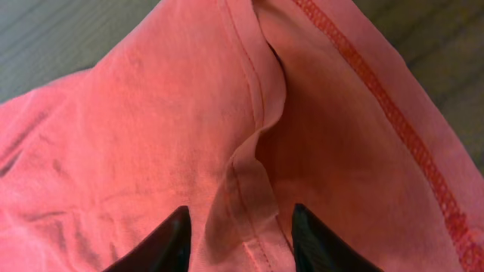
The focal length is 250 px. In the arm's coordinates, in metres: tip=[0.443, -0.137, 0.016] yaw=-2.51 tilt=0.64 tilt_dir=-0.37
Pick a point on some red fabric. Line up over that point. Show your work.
Red fabric: pixel (225, 128)
Where the gripper would land: (253, 215)
Error right in the picture ≈ -0.015 m
Error up in the picture ≈ 0.040 m
Picture right, in the arm's axes = (cos(yaw), sin(yaw)) = (cos(-2.51), sin(-2.51)) = (-0.807, -0.590)
Picture up, in the arm's axes = (-sin(yaw), cos(yaw)) = (0.590, -0.807)
Move = error right × picture right + error up × picture up = -0.015 × (-0.807, -0.590) + 0.040 × (0.590, -0.807) = (0.036, -0.023) m
Goal = tip + move = (0.443, -0.137) + (0.036, -0.023) = (0.479, -0.160) m
Length of the move = √(0.036² + (-0.023)²) = 0.043 m
Lined up to begin with (within 0.02 m)? 0.043 ≥ 0.02, so no
